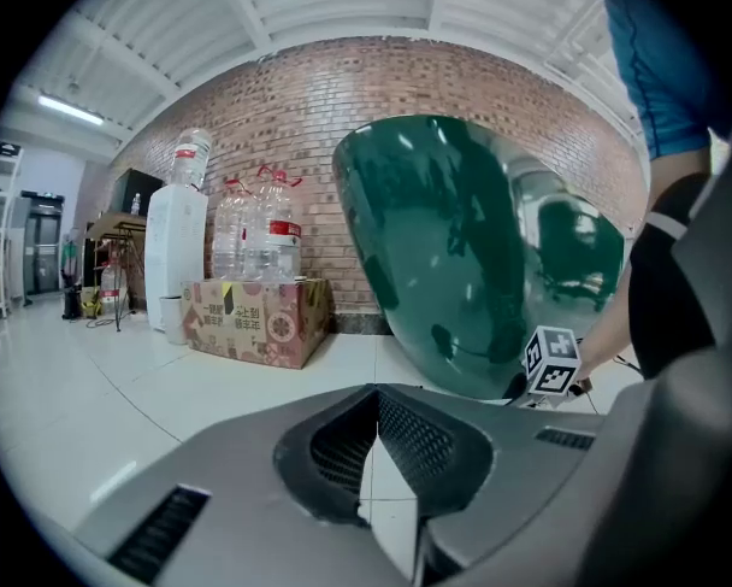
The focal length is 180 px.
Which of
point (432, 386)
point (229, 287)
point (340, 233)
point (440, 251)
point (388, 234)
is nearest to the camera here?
point (440, 251)

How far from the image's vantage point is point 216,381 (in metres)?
0.474

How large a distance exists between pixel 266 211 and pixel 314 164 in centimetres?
48.9

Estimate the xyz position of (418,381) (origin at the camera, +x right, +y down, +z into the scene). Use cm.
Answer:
(16.3, 27.8, 53.1)

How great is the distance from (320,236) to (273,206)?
32.3 cm

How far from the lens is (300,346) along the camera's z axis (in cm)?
60.8

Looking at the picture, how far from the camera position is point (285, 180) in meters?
0.766

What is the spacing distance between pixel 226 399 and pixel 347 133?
1409 mm

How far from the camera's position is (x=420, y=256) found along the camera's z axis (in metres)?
0.367

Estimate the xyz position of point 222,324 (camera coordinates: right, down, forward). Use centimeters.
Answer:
(-57.9, 12.8, 62.5)

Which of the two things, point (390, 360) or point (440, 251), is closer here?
point (440, 251)

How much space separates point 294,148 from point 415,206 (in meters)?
1.113

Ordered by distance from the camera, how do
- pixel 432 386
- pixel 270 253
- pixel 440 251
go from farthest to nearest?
pixel 270 253 > pixel 432 386 > pixel 440 251

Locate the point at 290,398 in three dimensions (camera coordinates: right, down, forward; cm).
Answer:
(-21.2, 29.5, 45.6)

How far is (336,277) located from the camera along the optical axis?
1021 millimetres

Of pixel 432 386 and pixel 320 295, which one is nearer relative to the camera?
pixel 432 386

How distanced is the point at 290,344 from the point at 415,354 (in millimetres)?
420

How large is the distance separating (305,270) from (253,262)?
321 millimetres

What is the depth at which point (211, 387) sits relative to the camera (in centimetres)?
43.9

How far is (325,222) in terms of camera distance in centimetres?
98.6

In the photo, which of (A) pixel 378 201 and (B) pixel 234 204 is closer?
(A) pixel 378 201

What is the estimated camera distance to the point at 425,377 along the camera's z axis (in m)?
0.552

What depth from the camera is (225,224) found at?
2.535 ft
